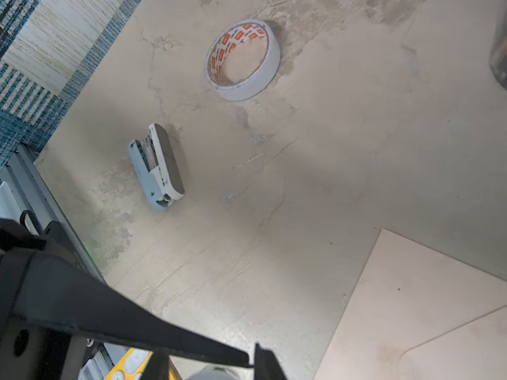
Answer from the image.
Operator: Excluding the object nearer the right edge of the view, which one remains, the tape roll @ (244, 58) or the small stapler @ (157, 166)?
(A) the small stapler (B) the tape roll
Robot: A
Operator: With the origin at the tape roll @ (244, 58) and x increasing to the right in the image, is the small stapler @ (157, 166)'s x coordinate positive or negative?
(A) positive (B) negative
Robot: B
